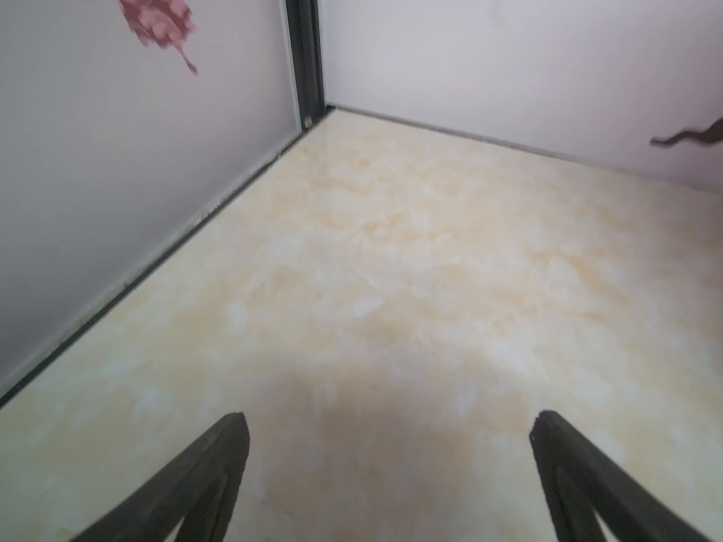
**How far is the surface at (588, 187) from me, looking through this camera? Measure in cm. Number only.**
31.9

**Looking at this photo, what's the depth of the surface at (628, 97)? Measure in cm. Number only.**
32.8

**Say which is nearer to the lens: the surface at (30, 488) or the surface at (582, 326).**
surface at (30, 488)

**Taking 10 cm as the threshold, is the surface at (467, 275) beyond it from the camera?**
Yes.

